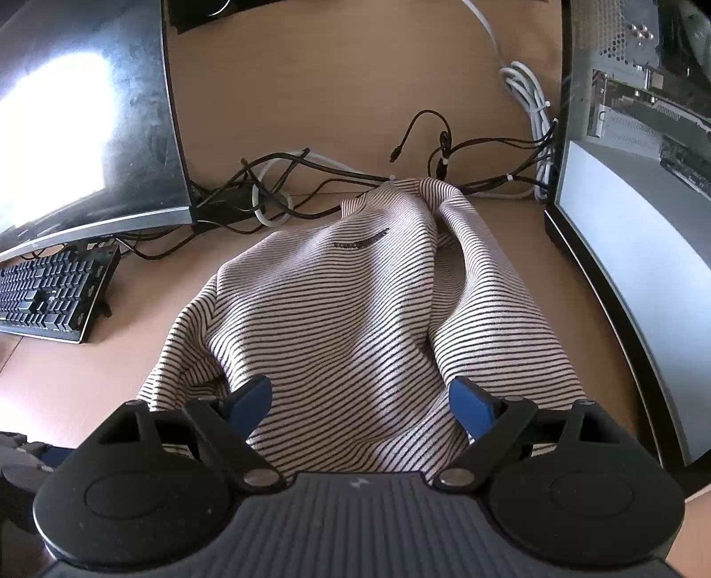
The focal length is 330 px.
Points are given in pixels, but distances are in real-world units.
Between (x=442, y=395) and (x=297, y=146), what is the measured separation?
366mm

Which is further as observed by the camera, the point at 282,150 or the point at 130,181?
the point at 282,150

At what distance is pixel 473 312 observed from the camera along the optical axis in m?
0.198

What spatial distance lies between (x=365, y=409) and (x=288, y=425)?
0.045 meters

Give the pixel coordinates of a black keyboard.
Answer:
[49, 295]

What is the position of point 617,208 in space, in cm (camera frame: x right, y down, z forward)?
(22.0, -7.8, 21.5)

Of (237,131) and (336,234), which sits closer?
(336,234)

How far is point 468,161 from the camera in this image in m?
0.383

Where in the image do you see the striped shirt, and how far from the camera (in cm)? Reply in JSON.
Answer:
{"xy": [355, 320], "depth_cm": 22.6}

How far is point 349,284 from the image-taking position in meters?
0.248

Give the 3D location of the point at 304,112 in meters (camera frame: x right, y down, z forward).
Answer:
(-0.071, -0.241, 0.377)

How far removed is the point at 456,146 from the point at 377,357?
290mm

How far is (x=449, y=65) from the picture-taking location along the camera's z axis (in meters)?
0.316

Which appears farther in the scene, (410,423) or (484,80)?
(484,80)

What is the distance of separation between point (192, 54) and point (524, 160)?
0.481 meters

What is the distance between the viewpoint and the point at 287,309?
0.699ft

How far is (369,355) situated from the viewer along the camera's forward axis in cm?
20.0

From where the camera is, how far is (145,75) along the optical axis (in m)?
0.185

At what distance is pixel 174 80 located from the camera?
35.7 cm
